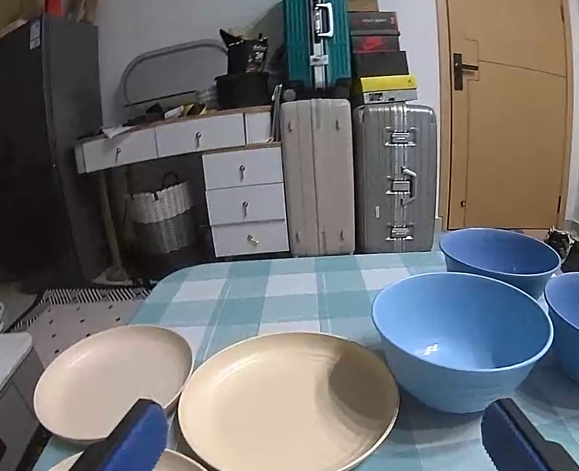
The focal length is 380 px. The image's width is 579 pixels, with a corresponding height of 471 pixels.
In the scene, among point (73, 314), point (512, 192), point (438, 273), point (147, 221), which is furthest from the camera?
point (512, 192)

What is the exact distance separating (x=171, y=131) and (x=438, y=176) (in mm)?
1481

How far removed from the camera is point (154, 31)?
1794 mm

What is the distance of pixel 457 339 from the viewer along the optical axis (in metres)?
0.36

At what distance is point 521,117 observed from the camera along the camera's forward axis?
190.0 cm

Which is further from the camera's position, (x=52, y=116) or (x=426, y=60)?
(x=426, y=60)

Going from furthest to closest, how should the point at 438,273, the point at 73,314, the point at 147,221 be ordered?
1. the point at 147,221
2. the point at 73,314
3. the point at 438,273

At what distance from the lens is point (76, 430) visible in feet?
0.97

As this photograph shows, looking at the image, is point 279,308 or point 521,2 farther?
point 521,2

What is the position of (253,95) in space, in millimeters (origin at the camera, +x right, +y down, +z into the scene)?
(-162, -602, 1543)

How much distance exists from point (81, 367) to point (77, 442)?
0.12 meters

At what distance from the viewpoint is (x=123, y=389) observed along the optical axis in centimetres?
36.6

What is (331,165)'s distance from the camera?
5.207 ft

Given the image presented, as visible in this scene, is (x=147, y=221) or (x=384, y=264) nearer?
(x=384, y=264)

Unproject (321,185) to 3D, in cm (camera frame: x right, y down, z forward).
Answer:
(13.7, -21.7, 162.2)

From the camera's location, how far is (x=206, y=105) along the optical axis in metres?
1.61

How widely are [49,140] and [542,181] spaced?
110.97 inches

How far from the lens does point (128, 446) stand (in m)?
0.08

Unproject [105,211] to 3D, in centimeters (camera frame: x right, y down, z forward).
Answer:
(-97.4, -15.2, 182.8)

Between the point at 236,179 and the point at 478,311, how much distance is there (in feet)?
4.55

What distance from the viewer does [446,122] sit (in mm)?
1959

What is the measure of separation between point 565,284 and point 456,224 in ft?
6.47

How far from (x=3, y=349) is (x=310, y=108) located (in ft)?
4.43
